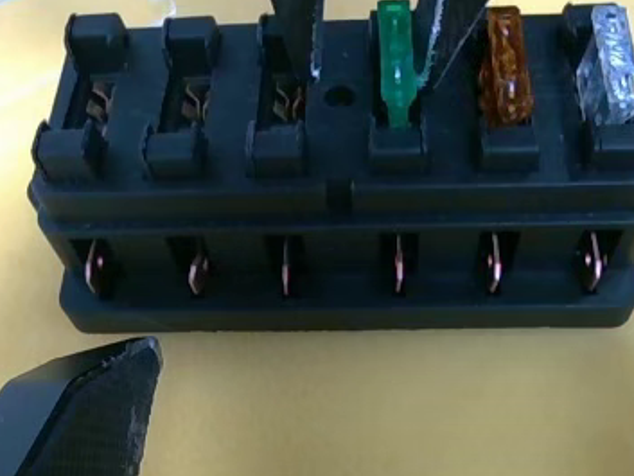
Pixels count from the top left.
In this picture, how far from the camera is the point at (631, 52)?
It's roughly 4.1in from the lens.
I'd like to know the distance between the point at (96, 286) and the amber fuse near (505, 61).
approx 2.8in
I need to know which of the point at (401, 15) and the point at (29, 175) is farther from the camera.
The farther one is the point at (29, 175).
